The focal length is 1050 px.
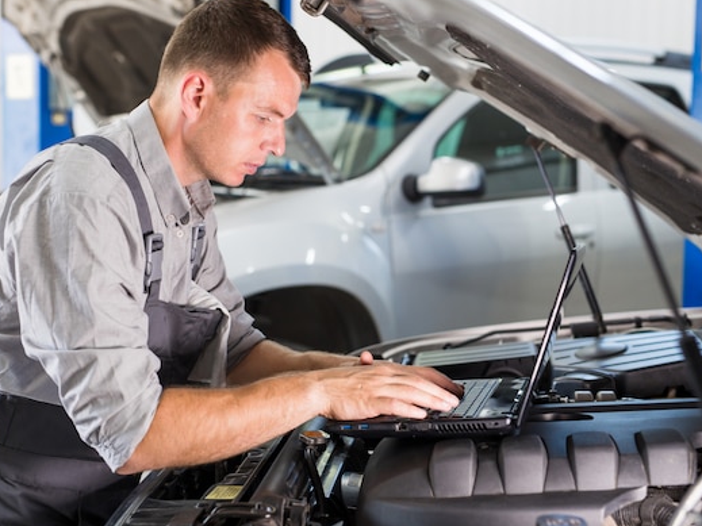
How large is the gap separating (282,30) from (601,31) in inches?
248

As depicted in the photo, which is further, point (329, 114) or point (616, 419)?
point (329, 114)

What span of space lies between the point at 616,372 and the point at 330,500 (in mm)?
660

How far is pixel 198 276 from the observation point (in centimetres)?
205

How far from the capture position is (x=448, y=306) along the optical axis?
4040mm

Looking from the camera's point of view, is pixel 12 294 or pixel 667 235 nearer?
pixel 12 294

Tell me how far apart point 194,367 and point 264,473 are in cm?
34

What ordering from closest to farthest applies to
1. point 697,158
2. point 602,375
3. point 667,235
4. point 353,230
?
point 697,158 < point 602,375 < point 353,230 < point 667,235

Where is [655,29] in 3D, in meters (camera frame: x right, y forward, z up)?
(2.18, 7.58, 1.67)

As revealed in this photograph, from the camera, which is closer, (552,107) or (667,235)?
(552,107)

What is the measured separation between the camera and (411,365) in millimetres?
1878

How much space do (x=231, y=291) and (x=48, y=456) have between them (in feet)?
1.94

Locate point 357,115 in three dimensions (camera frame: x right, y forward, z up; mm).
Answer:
(27, 4162, 583)

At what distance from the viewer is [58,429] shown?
169 centimetres

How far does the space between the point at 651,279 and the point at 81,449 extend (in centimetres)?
324

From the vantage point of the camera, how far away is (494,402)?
1.66 m

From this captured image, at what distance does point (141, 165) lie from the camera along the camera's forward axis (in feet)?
5.71

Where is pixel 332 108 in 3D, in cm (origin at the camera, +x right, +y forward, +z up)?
(-8, 421, 62)

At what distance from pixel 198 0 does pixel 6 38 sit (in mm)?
3369

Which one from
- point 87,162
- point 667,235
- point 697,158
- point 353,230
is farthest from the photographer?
point 667,235

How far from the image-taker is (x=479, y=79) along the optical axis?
6.72ft

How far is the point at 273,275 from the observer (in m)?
3.53

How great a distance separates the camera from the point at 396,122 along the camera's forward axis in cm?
412
